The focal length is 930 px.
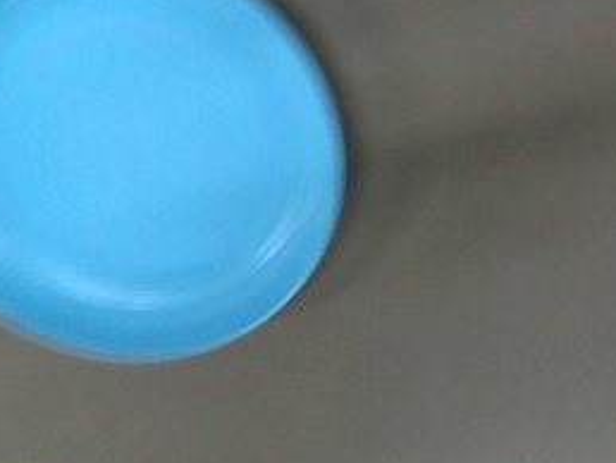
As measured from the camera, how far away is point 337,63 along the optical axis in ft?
1.332

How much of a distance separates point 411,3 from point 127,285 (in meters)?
0.189

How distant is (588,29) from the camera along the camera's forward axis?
389mm

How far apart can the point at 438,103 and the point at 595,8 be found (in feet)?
0.264

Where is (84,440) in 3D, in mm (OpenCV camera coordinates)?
(-115, 108, 506)

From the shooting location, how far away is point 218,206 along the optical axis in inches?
17.00

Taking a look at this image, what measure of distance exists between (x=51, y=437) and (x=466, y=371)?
220 mm

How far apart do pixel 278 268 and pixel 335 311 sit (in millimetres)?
47

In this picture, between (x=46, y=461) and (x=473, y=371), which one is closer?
(x=473, y=371)

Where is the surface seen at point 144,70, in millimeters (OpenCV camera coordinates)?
(-71, -71, 409)

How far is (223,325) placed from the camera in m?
0.441

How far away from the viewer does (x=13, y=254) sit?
1.465ft

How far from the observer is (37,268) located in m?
0.450

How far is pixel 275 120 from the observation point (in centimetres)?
41.0

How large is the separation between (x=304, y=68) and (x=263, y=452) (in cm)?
21.7

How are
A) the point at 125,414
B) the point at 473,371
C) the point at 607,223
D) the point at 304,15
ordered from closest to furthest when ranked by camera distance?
1. the point at 304,15
2. the point at 607,223
3. the point at 473,371
4. the point at 125,414

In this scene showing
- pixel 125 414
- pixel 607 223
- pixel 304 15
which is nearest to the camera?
pixel 304 15

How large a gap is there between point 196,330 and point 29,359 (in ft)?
0.325

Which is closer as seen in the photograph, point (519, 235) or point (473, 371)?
point (519, 235)

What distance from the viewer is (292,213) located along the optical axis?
422 millimetres

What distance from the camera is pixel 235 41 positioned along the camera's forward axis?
39.7 cm

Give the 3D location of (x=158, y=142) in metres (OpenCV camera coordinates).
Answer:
(-0.066, -0.041, 0.422)

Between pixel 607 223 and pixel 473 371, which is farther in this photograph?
pixel 473 371
